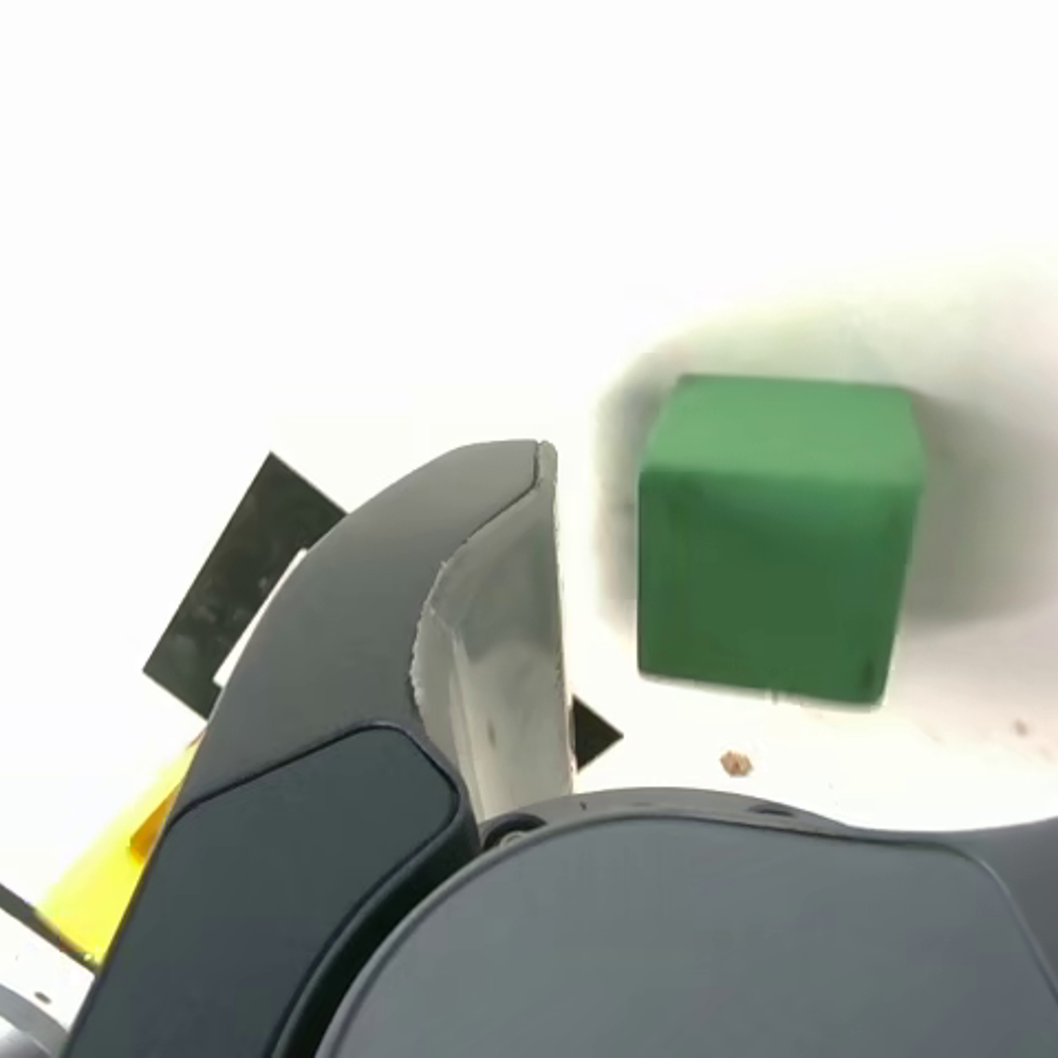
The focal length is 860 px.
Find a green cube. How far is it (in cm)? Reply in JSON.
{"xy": [779, 536], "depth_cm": 12.6}
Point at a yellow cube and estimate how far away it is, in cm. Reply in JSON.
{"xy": [124, 849], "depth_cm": 14.8}
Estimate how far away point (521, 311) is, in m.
0.164
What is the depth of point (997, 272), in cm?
13.7
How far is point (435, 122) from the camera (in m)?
0.152
